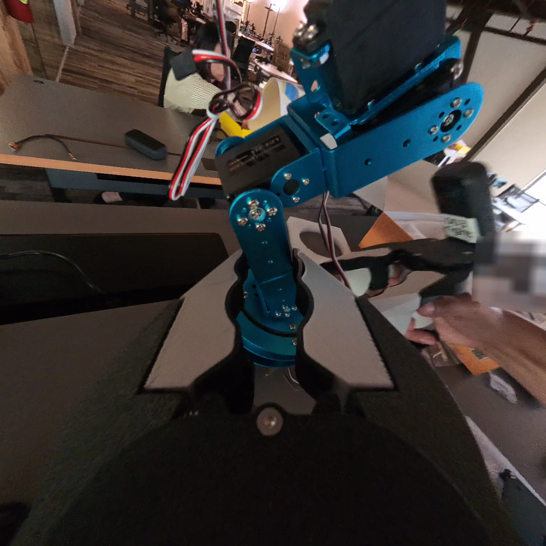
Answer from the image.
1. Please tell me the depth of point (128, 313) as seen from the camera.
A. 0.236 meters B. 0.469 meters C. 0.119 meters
A. 0.236 meters
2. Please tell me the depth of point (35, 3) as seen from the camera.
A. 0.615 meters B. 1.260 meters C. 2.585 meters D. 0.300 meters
C. 2.585 meters
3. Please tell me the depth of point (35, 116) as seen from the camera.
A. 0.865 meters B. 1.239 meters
A. 0.865 meters
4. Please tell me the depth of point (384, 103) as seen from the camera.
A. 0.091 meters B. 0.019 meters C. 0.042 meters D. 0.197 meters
A. 0.091 meters
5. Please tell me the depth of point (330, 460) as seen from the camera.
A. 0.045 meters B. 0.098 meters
A. 0.045 meters
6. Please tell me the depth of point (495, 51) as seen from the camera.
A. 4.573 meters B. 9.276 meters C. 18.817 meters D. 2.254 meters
A. 4.573 meters
